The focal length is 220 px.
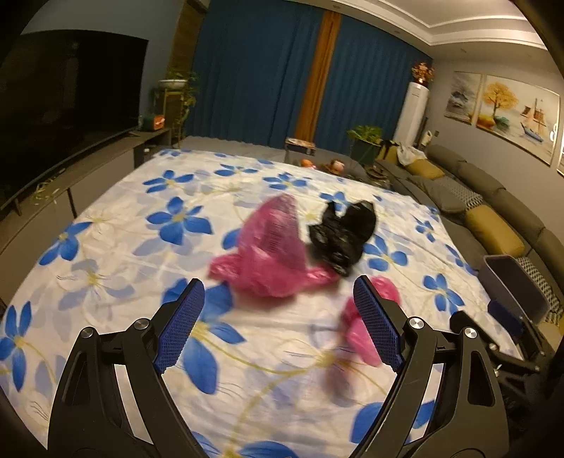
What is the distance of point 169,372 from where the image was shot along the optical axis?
12.3cm

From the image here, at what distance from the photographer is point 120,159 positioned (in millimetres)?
1087

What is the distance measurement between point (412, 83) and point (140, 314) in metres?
3.708

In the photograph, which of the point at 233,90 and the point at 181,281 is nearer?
the point at 181,281

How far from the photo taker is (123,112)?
3.872 feet

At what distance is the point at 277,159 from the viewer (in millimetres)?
2642

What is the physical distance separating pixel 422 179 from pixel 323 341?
2.143 metres

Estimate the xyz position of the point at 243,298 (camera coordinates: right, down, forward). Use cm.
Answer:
(-3.6, 7.5, 20.5)

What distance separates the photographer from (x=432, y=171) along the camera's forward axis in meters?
1.919

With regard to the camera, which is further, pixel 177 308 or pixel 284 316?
pixel 284 316

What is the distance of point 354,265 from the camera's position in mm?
281

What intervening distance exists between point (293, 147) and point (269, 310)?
1.602 m

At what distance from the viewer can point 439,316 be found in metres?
0.220

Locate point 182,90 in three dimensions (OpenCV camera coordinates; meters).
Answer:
(-0.971, -1.340, 1.681)

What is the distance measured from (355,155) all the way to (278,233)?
1264mm

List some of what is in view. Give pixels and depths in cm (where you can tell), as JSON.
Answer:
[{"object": "black bag", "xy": [343, 229], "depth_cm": 26.4}, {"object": "smaller pink bag", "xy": [359, 327]}, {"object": "large pink bag", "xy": [271, 246], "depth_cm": 19.0}, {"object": "bin", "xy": [514, 289]}]

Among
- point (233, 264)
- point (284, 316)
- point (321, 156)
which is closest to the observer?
point (284, 316)

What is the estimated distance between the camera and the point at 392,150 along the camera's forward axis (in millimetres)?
2361
